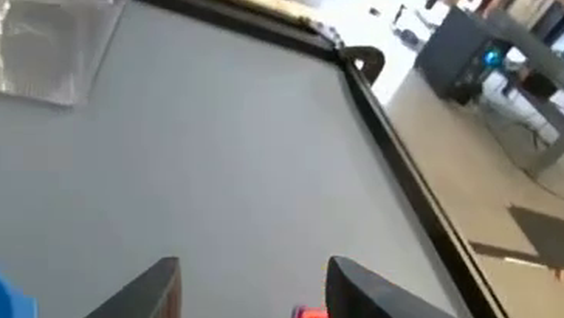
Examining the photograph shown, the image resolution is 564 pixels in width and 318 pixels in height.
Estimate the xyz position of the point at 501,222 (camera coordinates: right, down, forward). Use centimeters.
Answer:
(108.3, 32.6, 265.3)

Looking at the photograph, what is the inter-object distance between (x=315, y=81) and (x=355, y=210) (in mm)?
235

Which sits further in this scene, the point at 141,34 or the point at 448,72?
the point at 448,72

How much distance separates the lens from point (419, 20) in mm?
4668

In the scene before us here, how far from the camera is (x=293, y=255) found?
372 mm

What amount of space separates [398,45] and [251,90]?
12.968 feet

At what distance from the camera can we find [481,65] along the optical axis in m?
3.73

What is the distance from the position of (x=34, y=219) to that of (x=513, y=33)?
3.95m

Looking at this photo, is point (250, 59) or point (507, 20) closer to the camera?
point (250, 59)

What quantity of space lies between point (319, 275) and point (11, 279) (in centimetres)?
21.0

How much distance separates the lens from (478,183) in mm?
2893

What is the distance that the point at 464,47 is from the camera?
3.73 m

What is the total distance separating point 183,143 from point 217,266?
129 millimetres

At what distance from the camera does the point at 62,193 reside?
311 mm

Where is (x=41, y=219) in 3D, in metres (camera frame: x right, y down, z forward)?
(-0.146, 0.036, 0.287)

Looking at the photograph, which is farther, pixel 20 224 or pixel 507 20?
pixel 507 20

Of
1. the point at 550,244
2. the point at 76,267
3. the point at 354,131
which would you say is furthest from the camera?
the point at 550,244

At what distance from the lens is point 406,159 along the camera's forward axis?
548mm

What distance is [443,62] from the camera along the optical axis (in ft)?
12.58

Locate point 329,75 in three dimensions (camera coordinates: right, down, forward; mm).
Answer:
(59, -108, 687)

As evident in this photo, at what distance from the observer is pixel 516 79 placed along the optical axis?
12.738ft

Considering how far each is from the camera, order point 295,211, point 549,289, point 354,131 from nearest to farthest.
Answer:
point 295,211
point 354,131
point 549,289

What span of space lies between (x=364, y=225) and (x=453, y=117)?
130.88 inches
